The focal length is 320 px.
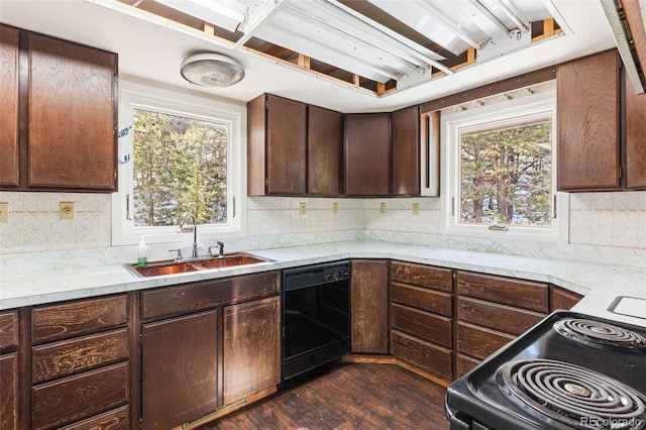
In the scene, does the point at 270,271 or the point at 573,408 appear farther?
the point at 270,271

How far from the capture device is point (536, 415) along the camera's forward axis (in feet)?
1.96

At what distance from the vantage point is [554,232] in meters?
2.36

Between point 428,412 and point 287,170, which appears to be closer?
point 428,412

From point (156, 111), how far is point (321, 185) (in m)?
1.42

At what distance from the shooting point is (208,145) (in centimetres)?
266

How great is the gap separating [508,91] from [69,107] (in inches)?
110

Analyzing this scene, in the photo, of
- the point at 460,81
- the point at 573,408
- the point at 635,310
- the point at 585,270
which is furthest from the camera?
the point at 460,81

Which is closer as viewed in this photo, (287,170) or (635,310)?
(635,310)

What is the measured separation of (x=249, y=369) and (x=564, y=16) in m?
2.62

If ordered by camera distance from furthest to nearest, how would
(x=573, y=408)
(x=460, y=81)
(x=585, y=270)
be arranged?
1. (x=460, y=81)
2. (x=585, y=270)
3. (x=573, y=408)

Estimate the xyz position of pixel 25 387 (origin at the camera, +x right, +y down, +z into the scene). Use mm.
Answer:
(-1310, 759, 1421)

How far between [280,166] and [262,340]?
4.40 feet

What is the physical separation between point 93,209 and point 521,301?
2729mm

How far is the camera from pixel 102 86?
185cm

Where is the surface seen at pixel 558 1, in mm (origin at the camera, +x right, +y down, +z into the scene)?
(1060, -960, 1450)

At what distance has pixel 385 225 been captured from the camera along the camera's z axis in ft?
11.4

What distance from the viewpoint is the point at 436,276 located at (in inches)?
91.7

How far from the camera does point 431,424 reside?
6.32 ft

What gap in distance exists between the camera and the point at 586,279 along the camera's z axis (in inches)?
67.9

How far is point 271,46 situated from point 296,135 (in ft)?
2.42

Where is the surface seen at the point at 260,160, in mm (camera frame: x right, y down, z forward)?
(-507, -441, 2635)

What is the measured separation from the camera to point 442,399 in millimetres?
2188
